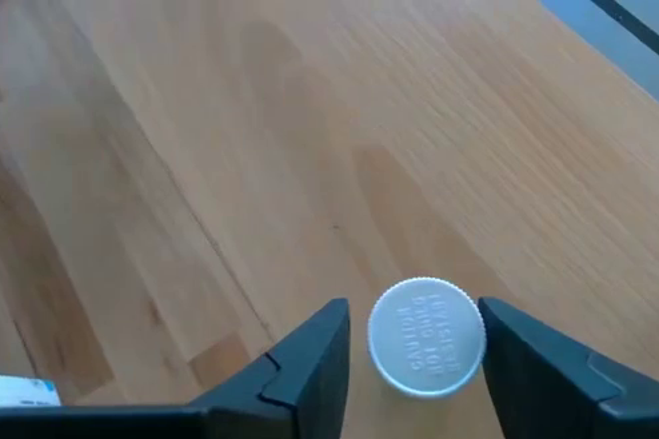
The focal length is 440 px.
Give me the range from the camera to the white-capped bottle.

Roughly 9.7 centimeters from the viewpoint.

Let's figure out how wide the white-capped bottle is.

It's about 2.6 centimeters across.

